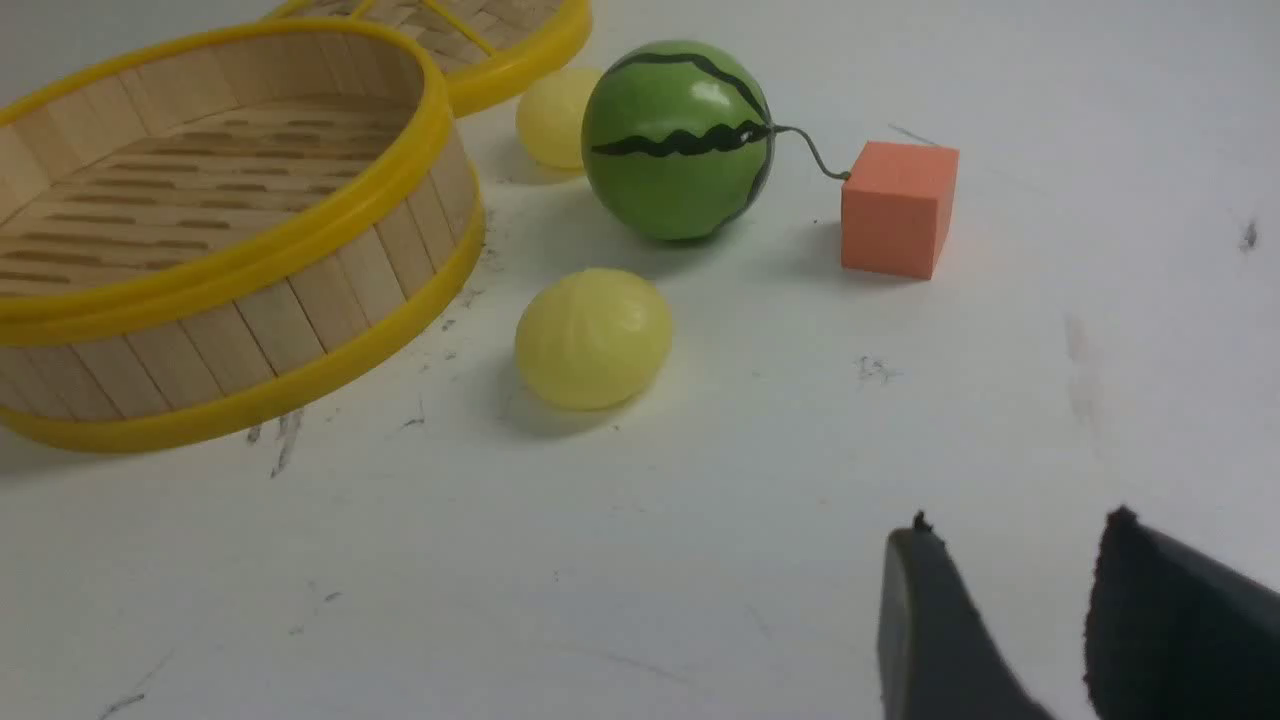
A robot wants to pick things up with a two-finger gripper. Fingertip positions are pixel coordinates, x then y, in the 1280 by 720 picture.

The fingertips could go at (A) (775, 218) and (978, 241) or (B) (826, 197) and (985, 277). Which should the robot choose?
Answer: B

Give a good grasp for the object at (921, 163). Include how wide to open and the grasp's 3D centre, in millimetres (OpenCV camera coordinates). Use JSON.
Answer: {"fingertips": [[824, 224], [979, 241]], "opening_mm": 58, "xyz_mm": [91, -55, 345]}

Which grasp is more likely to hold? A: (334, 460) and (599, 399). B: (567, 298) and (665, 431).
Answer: B

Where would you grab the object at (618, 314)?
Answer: [[474, 396], [722, 328]]

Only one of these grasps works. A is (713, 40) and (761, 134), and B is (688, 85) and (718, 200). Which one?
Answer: B

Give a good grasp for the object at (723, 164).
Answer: [[566, 177], [781, 104]]

